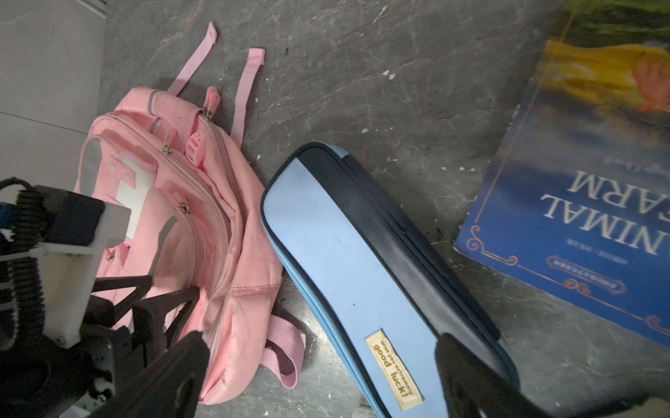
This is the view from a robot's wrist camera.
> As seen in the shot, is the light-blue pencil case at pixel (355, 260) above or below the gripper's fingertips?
above
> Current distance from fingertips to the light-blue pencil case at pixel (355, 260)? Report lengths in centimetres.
10.7 cm
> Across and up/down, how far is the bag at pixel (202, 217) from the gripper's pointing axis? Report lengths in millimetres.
124 mm left, then 33 mm down
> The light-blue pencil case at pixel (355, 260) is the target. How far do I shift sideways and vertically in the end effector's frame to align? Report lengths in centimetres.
2.9 cm right, then 3.8 cm down
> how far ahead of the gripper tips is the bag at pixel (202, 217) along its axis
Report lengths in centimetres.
15.8 cm
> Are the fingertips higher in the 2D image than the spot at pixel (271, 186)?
no
